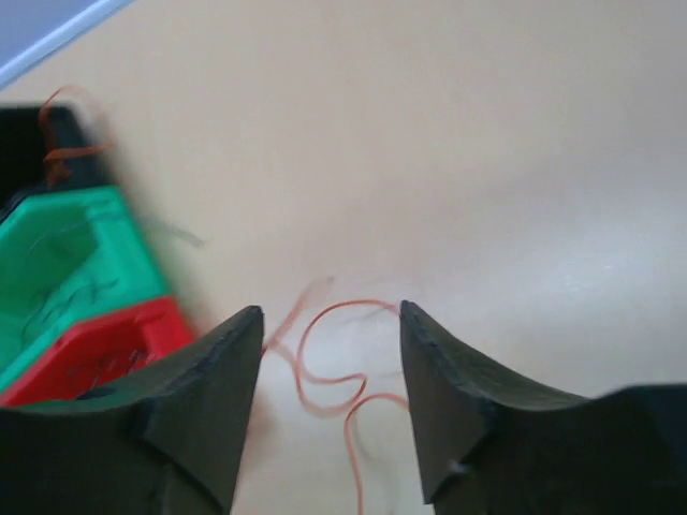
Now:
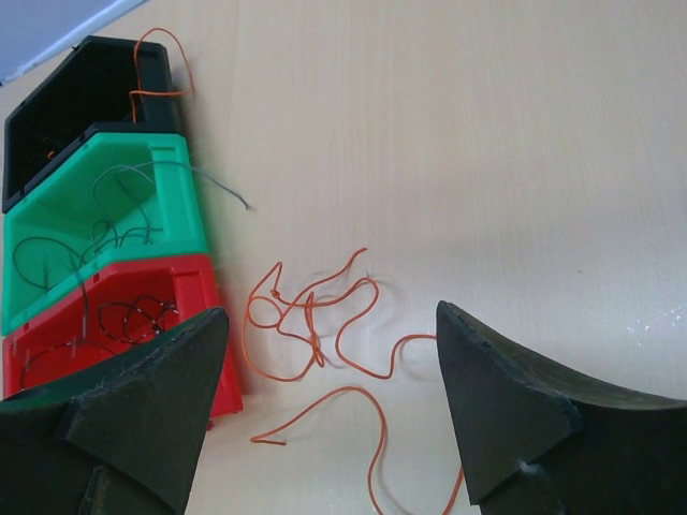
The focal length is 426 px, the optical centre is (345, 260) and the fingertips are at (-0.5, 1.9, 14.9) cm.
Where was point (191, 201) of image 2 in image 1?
[141, 248]
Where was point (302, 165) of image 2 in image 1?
[244, 195]
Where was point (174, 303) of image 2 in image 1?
[144, 350]
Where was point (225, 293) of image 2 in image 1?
[196, 329]
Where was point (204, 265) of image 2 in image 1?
[169, 307]
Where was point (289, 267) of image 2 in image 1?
[255, 293]
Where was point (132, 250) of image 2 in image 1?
[94, 306]
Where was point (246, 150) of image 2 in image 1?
[184, 190]
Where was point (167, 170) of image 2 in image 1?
[108, 222]
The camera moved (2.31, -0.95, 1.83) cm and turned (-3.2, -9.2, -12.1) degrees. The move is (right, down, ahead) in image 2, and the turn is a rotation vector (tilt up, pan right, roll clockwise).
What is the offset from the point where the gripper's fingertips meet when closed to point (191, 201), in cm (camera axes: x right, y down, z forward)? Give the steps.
Match in image 1: (141, 248)
Lens distortion: small
Corrected for the turn = (141, 248) rotated by (3.2, 9.2, 12.1) degrees = (227, 192)
Shift in x = 227 - 191 = 36 px
Pixels from centre = 227 - 345 = -118 px
Depth = (focal length * move right - pixels from centre * move ahead) / shift = (426 * 2.31 - (-118) * 1.83) / 36 = (984.06 - (-215.94)) / 36 = 1200 / 36 = 33.3 cm
Right of the camera = (x - centre x) * depth / focal length = (191 - 345) * 33.3 / 426 = -12.0 cm
Down from the camera = (y - centre y) * depth / focal length = (201 - 260) * 33.3 / 426 = -4.6 cm
From the fingertips = (right, down, depth) - fingertips = (-12.0, -4.6, 33.3) - (-0.5, 1.9, 14.9) = (-11.5, -6.5, 18.4) cm
Between the fingers? no
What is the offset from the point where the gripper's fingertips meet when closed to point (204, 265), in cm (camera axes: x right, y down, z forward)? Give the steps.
Match in image 1: (169, 307)
Lens distortion: small
Corrected for the turn = (169, 307) rotated by (3.2, 9.2, 12.1) degrees = (241, 252)
Shift in x = 241 - 204 = 37 px
Pixels from centre = 241 - 345 = -104 px
Depth = (focal length * move right - pixels from centre * move ahead) / shift = (426 * 2.31 - (-104) * 1.83) / 37 = (984.06 - (-190.32)) / 37 = 1174.38 / 37 = 31.7 cm
Right of the camera = (x - centre x) * depth / focal length = (204 - 345) * 31.7 / 426 = -10.5 cm
Down from the camera = (y - centre y) * depth / focal length = (265 - 260) * 31.7 / 426 = 0.4 cm
From the fingertips = (right, down, depth) - fingertips = (-10.5, 0.4, 31.7) - (-0.5, 1.9, 14.9) = (-10.0, -1.5, 16.8) cm
Between the fingers? no
